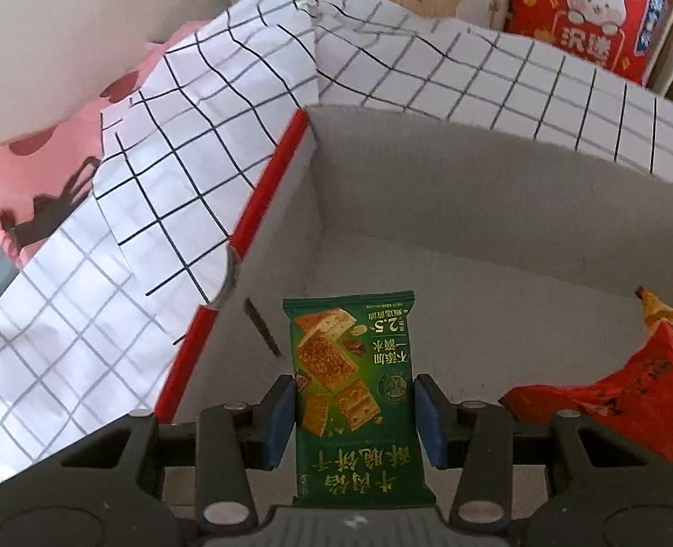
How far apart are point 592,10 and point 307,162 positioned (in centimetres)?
81.0

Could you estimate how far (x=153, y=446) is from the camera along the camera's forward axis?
8.1 centimetres

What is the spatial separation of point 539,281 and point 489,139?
0.12 metres

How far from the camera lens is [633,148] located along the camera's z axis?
320 millimetres

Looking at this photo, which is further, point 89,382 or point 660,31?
point 660,31

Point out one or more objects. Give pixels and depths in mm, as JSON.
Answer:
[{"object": "white black-grid cloth", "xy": [98, 301], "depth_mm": 284}, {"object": "flat green biscuit packet", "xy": [353, 377], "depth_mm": 144}, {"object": "pink patterned bag", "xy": [40, 185], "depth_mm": 347}, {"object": "red bag", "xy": [643, 400], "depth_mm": 120}]

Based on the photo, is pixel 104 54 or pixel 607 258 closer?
pixel 607 258

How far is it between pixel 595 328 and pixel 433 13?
0.39m

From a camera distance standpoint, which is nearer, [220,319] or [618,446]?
[618,446]

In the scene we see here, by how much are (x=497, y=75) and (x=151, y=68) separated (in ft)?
1.26

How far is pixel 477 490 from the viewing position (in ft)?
0.21

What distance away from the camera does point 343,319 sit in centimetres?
15.5

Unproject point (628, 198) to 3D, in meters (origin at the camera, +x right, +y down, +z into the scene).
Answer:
(0.156, -0.041, 0.192)

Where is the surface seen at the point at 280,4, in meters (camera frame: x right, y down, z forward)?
(-0.061, -0.280, 0.387)

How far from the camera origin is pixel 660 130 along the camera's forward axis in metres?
0.33

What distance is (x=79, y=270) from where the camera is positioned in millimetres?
287

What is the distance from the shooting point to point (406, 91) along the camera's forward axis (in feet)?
1.23

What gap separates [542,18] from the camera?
70.1 centimetres
